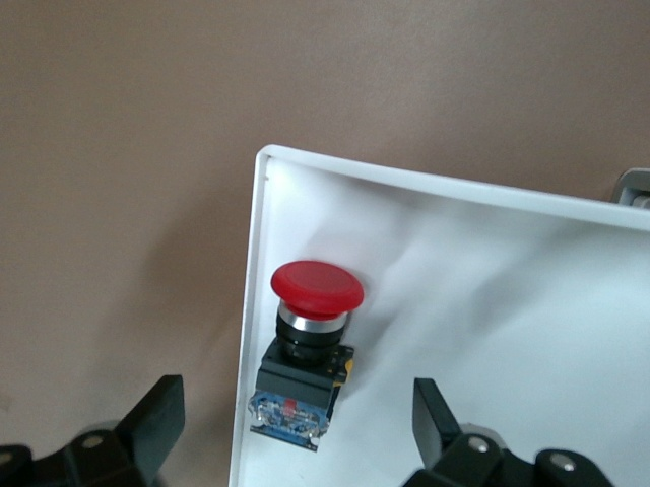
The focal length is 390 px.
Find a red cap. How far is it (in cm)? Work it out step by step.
Location: (317, 289)
Edges: (274, 290), (363, 290)
Apparent span = 363 - 274 = 89 px
Physical span ≈ 3.8 cm
Depth = focal length × physical span / apparent span = 390 × 3.8 / 89 = 16.7 cm
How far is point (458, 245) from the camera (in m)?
0.17
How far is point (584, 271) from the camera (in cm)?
15.5
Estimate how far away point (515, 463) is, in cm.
10.4
